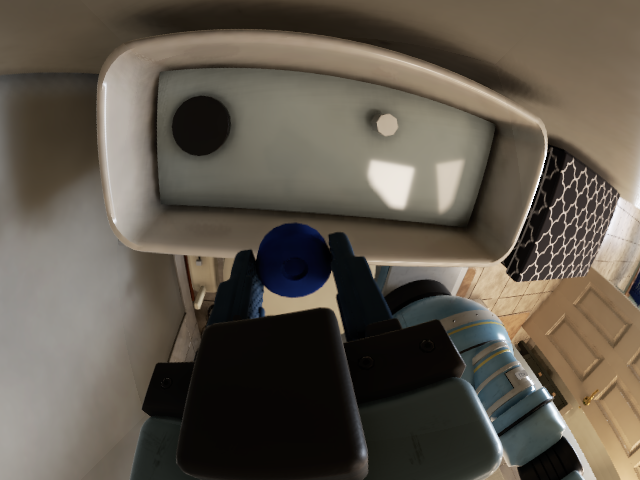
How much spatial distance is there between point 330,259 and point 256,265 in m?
0.043

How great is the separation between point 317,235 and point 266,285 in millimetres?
43

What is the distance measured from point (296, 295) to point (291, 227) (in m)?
0.043

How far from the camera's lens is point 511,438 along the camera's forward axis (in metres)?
0.328

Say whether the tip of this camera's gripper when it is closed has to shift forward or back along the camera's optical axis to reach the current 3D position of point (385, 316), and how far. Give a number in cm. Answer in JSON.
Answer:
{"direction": "back", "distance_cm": 6.8}

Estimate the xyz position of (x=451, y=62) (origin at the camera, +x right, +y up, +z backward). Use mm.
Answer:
(142, 192, -209)

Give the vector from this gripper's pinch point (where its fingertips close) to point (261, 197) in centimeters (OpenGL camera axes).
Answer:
(-5.0, 6.0, -12.5)

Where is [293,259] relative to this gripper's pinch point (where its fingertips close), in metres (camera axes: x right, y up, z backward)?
(0.001, 0.001, 0.010)

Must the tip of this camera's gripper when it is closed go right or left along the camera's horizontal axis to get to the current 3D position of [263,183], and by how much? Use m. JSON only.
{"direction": "left", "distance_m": 0.046}

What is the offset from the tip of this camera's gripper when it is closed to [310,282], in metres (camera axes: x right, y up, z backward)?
(0.010, -0.013, 0.004)

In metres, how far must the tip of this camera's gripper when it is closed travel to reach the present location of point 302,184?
0.144

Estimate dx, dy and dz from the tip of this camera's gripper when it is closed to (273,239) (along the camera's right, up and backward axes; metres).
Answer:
(-0.009, 0.013, 0.018)

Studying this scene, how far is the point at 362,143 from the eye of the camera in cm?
26.6

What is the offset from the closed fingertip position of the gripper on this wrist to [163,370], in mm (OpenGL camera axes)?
(-35, -30, 91)

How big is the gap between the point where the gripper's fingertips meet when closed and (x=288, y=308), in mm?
481

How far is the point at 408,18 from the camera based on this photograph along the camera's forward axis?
13.5 cm

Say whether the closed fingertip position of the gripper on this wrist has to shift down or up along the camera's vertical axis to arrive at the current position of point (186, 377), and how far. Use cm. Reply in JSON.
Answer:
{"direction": "down", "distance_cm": 2.9}

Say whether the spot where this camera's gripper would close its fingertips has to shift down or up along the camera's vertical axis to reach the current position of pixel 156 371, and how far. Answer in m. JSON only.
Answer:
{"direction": "down", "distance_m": 0.031}

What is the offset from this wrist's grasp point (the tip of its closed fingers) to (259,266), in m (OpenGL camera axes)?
(-0.019, -0.002, 0.013)

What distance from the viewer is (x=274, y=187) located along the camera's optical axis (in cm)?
27.8
